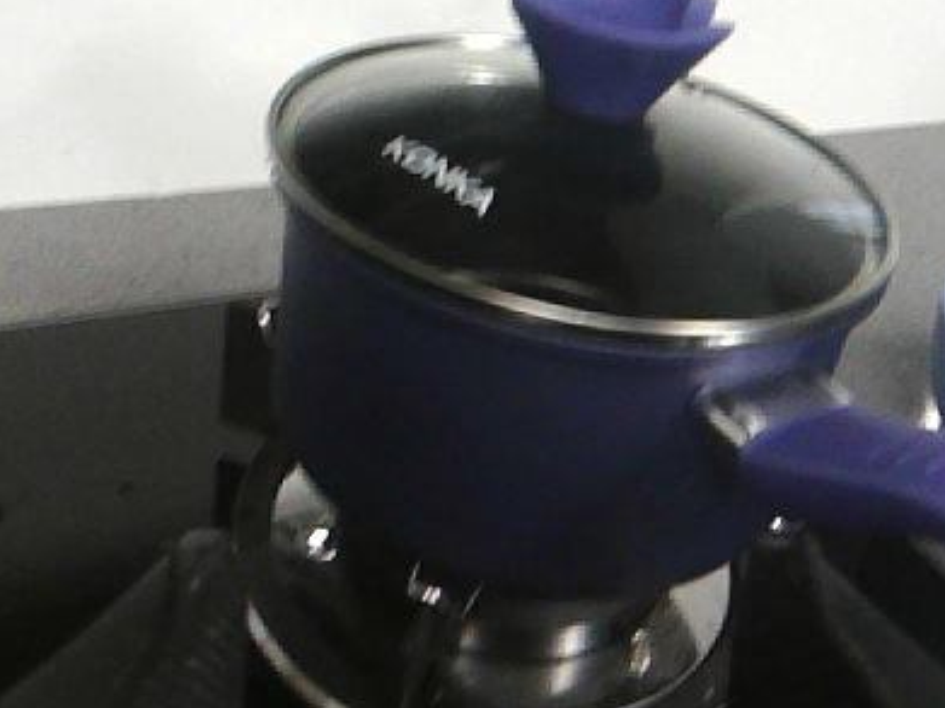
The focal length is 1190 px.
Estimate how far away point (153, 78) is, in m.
0.54
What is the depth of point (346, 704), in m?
0.33
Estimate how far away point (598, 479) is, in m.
0.27
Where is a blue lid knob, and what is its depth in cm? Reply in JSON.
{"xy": [605, 51], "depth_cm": 27.6}
